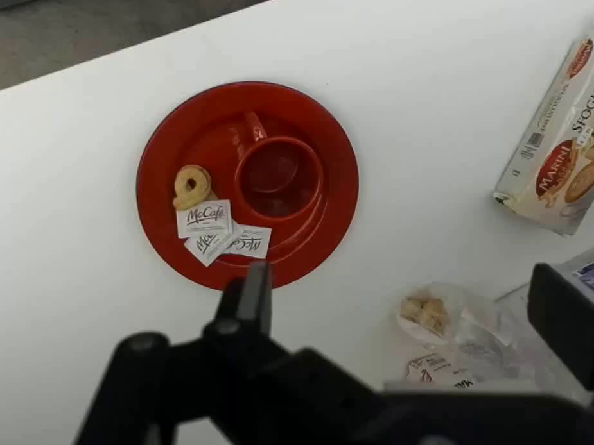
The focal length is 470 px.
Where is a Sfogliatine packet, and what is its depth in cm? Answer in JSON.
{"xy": [591, 126], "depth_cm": 54.2}
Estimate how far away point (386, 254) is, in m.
0.639
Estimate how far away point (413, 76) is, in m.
0.565
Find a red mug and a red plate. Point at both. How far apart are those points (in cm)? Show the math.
Red mug: pixel (279, 177), depth ≈ 55.2 cm
Red plate: pixel (341, 165), depth ≈ 55.8 cm
Offset across the image ≈ 7.5 cm
Depth offset = 55.8 - 55.2 = 0.6 cm
Total distance = √(offset across the image² + depth offset²) = √(7.5² + 0.6²) = 7.5 cm
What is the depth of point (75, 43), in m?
1.229
